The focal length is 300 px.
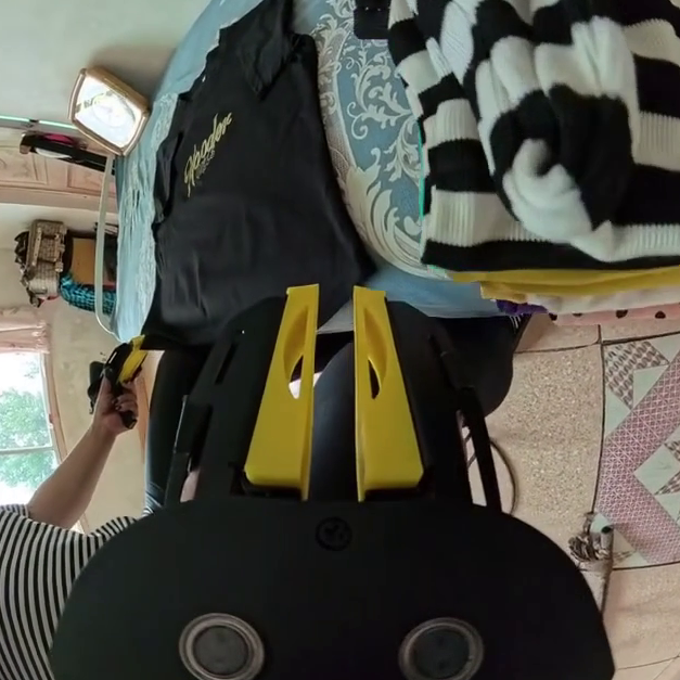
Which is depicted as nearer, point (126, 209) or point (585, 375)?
point (585, 375)

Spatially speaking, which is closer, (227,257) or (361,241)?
(361,241)

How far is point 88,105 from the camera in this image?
74.4cm

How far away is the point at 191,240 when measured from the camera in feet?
1.63

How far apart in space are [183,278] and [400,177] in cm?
46.0

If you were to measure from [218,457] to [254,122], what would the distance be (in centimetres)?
44.4

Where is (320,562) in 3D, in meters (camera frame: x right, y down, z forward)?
(-0.003, 0.039, 0.045)

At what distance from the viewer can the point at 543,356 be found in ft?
2.04

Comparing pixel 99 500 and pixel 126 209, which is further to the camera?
pixel 99 500

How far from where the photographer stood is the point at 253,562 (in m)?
0.04

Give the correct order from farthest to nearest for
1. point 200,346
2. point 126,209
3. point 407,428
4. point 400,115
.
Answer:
point 126,209 → point 200,346 → point 400,115 → point 407,428

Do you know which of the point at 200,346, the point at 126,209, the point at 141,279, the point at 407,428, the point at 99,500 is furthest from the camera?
the point at 99,500

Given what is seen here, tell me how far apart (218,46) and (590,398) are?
1.14 metres

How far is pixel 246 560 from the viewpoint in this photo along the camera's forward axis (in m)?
0.04

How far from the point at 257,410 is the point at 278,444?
0.42 inches

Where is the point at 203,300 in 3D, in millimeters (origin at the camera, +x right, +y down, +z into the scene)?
(-228, -61, 474)

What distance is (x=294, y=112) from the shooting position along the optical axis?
291 millimetres

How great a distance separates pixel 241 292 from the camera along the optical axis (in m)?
0.39

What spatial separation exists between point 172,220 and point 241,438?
668 mm

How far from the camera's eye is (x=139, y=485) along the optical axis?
2.92m

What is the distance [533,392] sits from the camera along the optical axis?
2.130 ft

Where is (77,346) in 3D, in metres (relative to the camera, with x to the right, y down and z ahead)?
(-2.757, 0.166, 2.508)

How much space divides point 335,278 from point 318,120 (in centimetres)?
17.8
